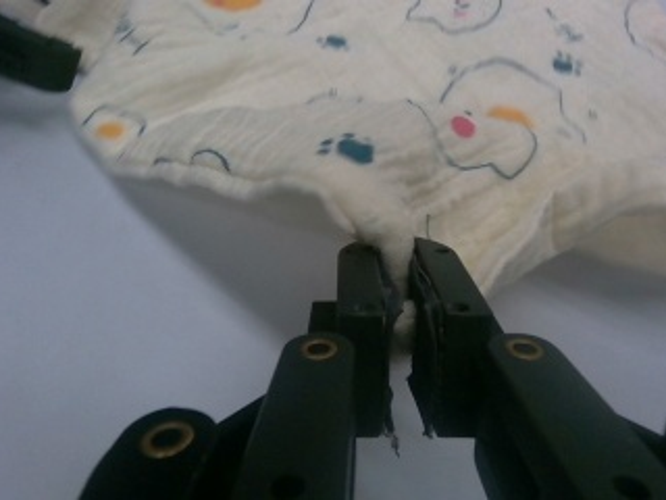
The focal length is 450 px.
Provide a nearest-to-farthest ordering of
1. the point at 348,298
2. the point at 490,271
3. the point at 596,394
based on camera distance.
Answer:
1. the point at 596,394
2. the point at 348,298
3. the point at 490,271

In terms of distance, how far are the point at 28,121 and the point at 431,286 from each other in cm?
20.4

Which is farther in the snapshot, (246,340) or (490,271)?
(246,340)

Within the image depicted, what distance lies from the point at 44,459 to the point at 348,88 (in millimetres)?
172

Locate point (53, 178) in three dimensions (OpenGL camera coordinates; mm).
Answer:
(-113, 29, -187)

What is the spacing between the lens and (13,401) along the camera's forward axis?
0.464ft

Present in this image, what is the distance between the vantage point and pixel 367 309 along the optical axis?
8.1cm

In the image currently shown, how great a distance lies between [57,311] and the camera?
15.6cm

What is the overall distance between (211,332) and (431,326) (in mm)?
91

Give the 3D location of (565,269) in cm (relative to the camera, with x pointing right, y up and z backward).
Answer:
(8.2, -0.7, -15.5)

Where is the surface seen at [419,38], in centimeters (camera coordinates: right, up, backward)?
(4.2, 10.2, -21.7)

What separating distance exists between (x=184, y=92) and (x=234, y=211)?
2.47 inches

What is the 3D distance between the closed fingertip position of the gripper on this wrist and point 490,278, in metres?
0.034

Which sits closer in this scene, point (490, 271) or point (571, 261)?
point (490, 271)

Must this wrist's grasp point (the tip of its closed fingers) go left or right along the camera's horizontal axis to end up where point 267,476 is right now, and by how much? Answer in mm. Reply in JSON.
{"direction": "left", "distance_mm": 21}

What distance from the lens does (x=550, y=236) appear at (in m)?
0.139

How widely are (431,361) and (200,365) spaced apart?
9.0cm

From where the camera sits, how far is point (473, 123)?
0.171 meters

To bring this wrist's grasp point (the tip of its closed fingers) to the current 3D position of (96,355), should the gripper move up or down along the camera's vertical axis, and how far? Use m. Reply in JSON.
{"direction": "down", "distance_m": 0.025}

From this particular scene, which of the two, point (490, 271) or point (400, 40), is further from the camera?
point (400, 40)

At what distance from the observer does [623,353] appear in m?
0.140

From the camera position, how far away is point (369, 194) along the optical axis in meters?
0.125

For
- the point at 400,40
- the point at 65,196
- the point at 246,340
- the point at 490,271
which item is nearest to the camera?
the point at 490,271

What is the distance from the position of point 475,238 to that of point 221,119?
0.335ft

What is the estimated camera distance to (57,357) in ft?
0.486

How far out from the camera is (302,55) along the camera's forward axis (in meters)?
0.209

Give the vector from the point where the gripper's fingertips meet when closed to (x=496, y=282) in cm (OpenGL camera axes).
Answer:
(3.3, -0.1, -1.6)
